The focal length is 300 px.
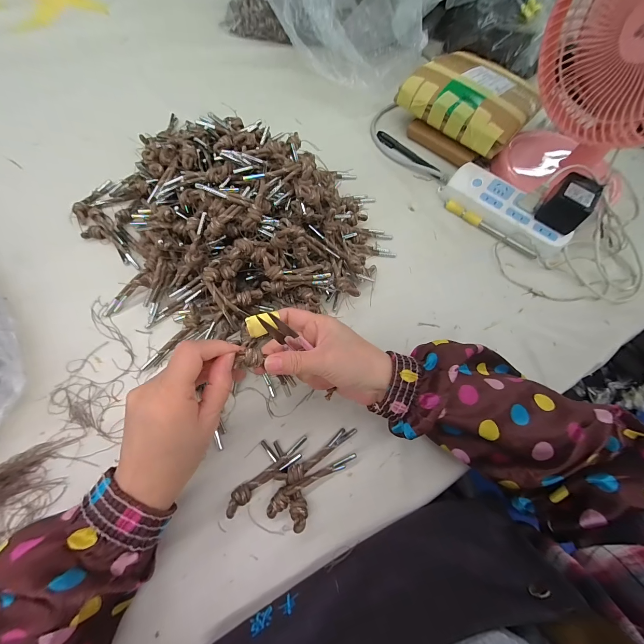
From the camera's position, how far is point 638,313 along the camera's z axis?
0.398 metres

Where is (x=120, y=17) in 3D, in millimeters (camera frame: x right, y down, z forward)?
(-411, -622, 603)

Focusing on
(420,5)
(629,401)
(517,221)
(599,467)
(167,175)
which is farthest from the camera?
(629,401)

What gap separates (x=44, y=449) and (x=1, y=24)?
81.5cm

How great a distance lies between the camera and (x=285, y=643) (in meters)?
0.201

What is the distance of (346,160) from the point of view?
0.487 meters

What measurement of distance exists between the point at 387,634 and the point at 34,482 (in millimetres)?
316

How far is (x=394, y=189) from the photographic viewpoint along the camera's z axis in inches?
18.39

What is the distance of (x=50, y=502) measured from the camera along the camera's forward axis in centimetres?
26.5

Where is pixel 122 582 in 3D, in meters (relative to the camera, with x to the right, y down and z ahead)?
(-0.120, 0.157, 0.179)

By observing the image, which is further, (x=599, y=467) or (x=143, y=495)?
(x=599, y=467)

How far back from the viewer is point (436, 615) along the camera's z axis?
0.186 m

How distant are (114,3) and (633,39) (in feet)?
2.915

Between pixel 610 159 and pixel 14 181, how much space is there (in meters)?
0.881

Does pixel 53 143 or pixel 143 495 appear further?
pixel 53 143

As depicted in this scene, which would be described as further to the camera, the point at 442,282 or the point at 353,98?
the point at 353,98

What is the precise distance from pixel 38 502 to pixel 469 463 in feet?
1.278

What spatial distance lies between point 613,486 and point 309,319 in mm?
265

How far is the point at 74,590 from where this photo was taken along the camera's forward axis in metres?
0.163

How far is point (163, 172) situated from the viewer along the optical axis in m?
0.353

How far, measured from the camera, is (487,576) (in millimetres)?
204

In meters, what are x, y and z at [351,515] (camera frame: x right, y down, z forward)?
(0.028, 0.182, 0.278)

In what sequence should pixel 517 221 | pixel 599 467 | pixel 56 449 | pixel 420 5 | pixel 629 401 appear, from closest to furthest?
pixel 599 467 < pixel 56 449 < pixel 517 221 < pixel 420 5 < pixel 629 401
